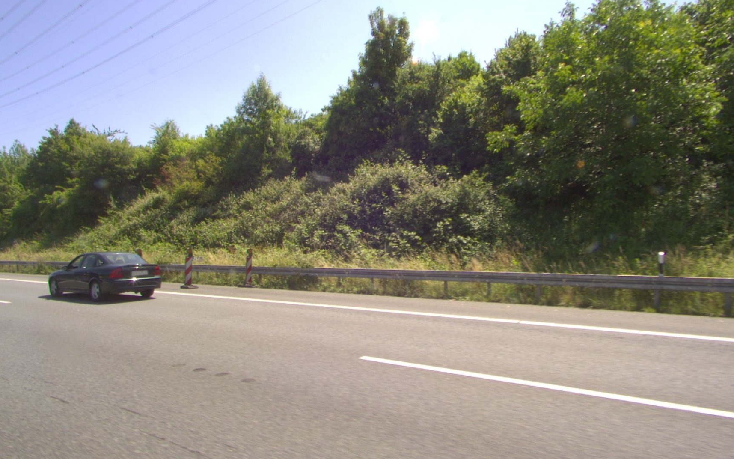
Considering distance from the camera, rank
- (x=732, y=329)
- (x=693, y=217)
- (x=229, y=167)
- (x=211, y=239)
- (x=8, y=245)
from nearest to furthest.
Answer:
(x=732, y=329)
(x=693, y=217)
(x=211, y=239)
(x=229, y=167)
(x=8, y=245)

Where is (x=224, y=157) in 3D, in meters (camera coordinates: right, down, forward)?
(-10.86, -5.26, 32.02)

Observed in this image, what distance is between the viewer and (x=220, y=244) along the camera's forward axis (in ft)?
78.7

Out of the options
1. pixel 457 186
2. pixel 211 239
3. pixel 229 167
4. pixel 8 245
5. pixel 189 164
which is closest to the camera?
pixel 457 186

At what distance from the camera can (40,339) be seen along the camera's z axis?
270 inches

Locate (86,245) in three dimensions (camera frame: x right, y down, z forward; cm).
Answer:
(-2040, 115, 3033)

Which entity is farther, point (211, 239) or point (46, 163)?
point (46, 163)

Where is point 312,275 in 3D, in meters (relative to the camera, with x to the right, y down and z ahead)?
(-2.01, 1.64, 15.43)

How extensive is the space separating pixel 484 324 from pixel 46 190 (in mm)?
47477

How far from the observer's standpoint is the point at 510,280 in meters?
11.8

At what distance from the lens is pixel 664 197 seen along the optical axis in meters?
15.0

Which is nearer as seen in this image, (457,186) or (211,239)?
(457,186)

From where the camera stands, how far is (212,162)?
1274 inches

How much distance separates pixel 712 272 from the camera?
10170mm

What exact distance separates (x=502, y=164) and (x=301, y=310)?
13853 mm

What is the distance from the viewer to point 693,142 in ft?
48.3

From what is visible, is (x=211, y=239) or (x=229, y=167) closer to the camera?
(x=211, y=239)

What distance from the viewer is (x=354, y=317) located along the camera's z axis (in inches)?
358

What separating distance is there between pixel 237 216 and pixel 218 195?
3872mm

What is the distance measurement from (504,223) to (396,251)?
4.51 m

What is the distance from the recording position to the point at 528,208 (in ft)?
59.4

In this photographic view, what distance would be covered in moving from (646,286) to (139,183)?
41.8 meters

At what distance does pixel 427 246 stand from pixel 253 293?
7.06 m
